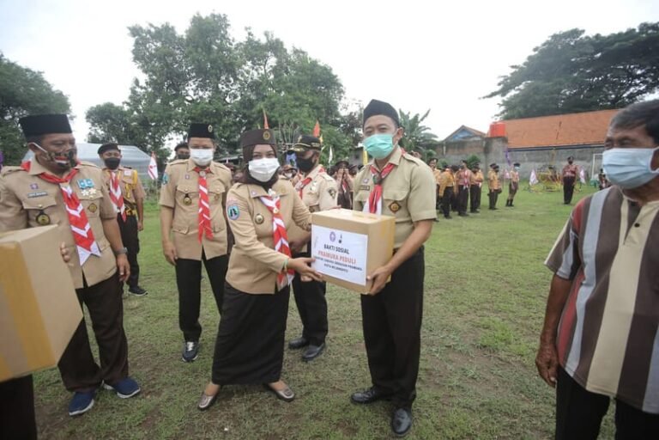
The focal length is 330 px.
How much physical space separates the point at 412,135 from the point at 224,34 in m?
18.1

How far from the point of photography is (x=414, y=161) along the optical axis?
2.29 meters

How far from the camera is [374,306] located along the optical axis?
255 cm

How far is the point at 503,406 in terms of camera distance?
8.50 feet

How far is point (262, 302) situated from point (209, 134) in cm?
196

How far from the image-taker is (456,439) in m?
2.30

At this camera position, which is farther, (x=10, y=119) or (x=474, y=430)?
(x=10, y=119)

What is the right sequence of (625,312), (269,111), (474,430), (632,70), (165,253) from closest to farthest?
(625,312) < (474,430) < (165,253) < (269,111) < (632,70)

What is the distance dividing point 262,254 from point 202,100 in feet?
92.6

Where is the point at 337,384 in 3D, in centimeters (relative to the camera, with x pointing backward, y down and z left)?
(-295, 147, -7)

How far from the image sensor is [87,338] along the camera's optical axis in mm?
2787

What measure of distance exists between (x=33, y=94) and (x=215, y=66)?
54.1ft

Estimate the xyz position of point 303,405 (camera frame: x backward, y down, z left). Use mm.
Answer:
(-2699, 1514, 214)

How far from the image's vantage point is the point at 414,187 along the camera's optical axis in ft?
7.29

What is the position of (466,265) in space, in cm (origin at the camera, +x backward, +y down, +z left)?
(-622, 87, -258)

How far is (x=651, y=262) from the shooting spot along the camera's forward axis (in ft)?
4.27

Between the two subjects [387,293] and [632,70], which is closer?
[387,293]

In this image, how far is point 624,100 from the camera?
33.9m

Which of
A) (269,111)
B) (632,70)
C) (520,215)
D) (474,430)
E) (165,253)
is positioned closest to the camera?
(474,430)

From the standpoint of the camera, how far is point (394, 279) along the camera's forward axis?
7.63 ft

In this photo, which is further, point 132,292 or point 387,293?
point 132,292

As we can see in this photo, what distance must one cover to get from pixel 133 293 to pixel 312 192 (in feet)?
11.7

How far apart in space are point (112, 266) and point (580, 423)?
330 cm
